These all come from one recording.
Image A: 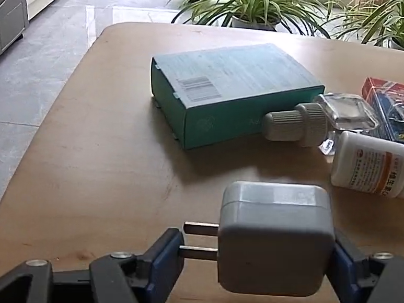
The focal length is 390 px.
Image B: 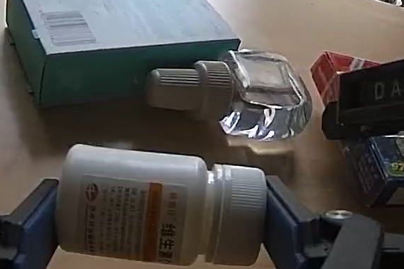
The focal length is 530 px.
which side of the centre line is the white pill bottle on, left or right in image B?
left
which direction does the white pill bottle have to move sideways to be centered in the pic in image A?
left
